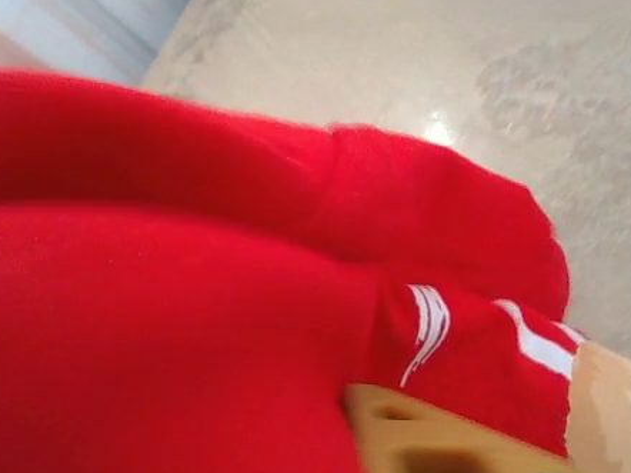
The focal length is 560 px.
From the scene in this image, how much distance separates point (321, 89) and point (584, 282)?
0.945ft

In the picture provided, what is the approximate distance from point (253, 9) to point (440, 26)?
0.257 m

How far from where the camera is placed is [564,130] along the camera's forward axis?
361mm

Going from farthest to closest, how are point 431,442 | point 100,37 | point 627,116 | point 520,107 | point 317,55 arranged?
point 100,37, point 317,55, point 520,107, point 627,116, point 431,442

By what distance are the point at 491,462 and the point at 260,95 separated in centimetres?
51.8

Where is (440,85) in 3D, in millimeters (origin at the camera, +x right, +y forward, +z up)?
(97, 433, 118)

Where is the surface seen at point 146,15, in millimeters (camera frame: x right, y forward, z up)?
(-229, 745, 299)

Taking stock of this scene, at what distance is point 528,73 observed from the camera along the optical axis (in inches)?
15.51

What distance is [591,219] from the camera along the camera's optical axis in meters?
0.328

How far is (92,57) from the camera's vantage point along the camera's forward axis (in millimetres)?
708

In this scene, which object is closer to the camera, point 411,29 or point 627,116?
point 627,116

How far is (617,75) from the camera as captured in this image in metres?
0.356

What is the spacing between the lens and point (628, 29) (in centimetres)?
36.5

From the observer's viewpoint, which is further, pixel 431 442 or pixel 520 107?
pixel 520 107

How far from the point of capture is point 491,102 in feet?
1.313

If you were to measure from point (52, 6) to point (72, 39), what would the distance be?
43 millimetres

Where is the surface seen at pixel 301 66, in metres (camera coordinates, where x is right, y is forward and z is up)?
(-0.013, 0.537, 0.164)

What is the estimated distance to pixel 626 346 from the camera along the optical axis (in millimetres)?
293

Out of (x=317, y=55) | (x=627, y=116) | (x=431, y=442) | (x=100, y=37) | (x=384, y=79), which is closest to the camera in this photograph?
(x=431, y=442)

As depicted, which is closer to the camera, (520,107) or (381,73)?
(520,107)

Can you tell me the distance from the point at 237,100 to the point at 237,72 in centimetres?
4.2

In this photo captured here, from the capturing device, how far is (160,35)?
76.6 centimetres

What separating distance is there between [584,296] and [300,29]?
38.7 centimetres
